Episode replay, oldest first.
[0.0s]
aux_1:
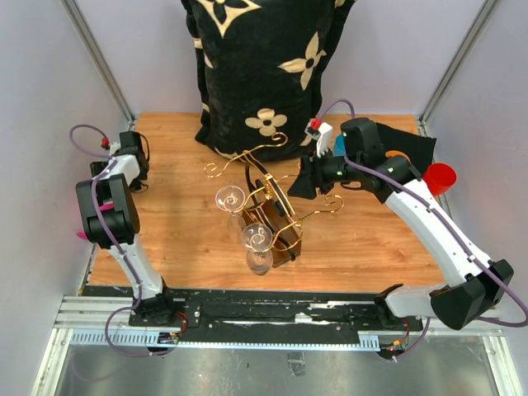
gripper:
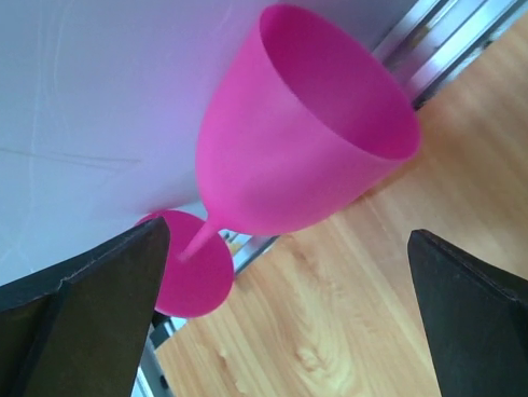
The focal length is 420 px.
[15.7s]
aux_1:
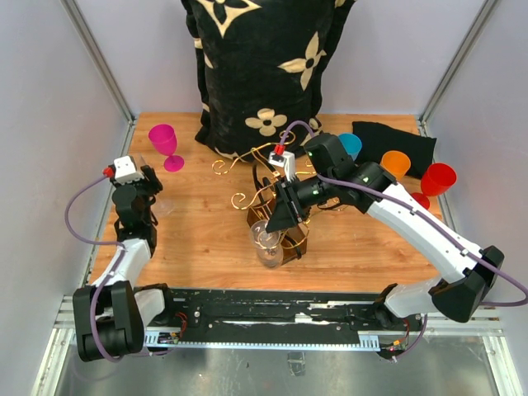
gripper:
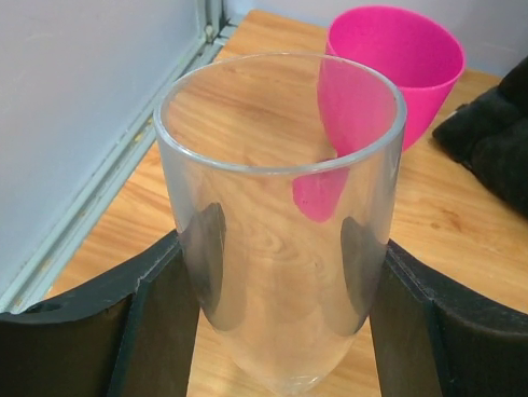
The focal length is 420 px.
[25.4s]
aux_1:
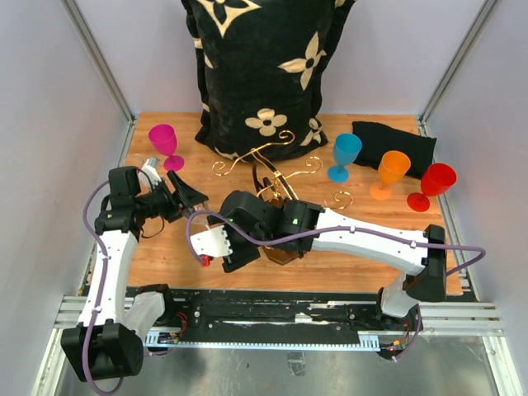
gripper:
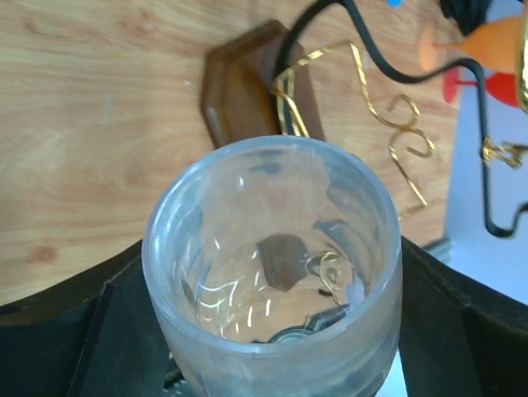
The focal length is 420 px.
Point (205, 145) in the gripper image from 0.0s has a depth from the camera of 7.1 in.
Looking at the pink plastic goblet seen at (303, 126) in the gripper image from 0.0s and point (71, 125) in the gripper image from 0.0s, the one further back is point (71, 125) in the gripper image from 0.0s.
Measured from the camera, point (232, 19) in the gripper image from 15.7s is 22.4 in away.
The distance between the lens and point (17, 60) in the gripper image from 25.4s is 9.8 in.
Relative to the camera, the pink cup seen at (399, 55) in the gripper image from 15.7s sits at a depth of 11.2 in.
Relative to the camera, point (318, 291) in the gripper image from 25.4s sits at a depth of 6.6 in.
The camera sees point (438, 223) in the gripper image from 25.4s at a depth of 32.7 in.
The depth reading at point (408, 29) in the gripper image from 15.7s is 10.7 in.
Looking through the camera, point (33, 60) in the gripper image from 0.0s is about 5.5 in away.
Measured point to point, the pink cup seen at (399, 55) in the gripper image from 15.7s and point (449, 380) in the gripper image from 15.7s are 10.2 in apart.
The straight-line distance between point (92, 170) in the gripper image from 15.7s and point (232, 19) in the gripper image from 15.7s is 11.2 in.
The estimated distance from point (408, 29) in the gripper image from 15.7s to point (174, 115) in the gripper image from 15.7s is 8.8 in.
